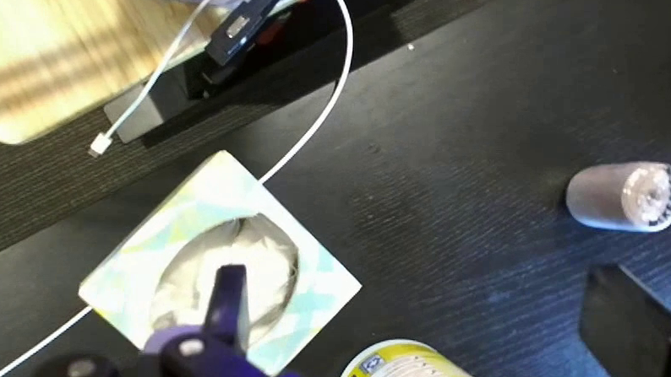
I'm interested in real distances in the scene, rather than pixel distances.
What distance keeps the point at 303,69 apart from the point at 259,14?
774 millimetres

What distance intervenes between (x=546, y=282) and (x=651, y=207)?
11.4cm

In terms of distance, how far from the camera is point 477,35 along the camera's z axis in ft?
1.690

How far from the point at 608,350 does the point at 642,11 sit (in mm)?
475

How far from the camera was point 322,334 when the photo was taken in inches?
18.98

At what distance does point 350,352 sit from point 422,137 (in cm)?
18.2

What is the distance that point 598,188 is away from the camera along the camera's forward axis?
1.546ft

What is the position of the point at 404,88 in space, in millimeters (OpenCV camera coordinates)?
(54, -79, 502)

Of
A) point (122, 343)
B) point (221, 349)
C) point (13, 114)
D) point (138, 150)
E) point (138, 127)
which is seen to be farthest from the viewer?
point (138, 150)

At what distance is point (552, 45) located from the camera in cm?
52.9

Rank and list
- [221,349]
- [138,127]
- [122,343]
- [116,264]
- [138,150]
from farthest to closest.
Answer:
[138,150] > [138,127] > [122,343] > [116,264] > [221,349]

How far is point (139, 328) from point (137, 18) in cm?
20.5

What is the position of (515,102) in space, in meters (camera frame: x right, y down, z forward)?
(0.146, -0.070, 0.522)

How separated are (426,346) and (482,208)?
12.2 cm

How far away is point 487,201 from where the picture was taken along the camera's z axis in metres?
0.515

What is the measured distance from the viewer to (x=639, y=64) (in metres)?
0.543

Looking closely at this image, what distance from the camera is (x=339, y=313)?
0.484 metres

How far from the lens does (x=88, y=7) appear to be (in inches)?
15.71

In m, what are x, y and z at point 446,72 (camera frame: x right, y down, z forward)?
(0.089, -0.093, 0.510)

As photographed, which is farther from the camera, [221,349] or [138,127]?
[138,127]

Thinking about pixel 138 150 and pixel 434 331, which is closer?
pixel 434 331

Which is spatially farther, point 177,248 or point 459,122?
point 459,122

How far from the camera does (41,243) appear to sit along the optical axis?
0.448m
